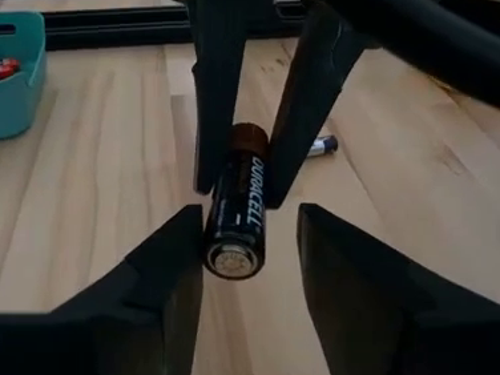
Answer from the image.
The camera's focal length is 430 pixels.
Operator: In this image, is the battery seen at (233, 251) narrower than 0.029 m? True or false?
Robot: True.
